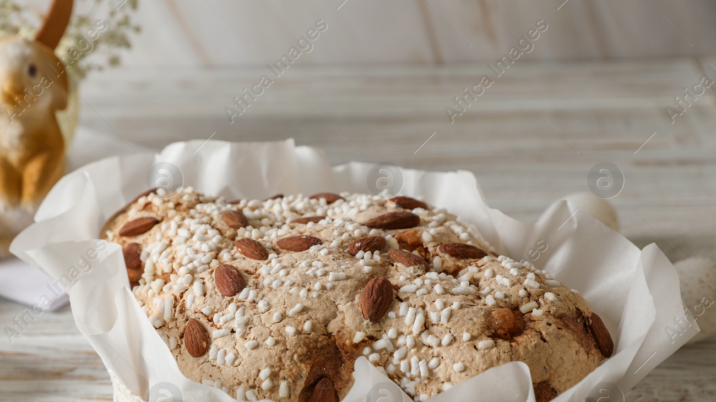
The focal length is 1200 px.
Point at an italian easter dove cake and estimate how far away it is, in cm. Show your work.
Position in the image: (344, 296)
Edges: (101, 233), (608, 335)
Size in the image = √((608 - 101)² + (335 - 233)²) = 517 px
Actual size ≈ 23.0 cm
Depth = focal length · actual size / size in the image = 1200 · 23.0 / 517 = 53.4 cm
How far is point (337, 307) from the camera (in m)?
0.527
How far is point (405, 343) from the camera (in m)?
0.513
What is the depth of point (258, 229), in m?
0.593
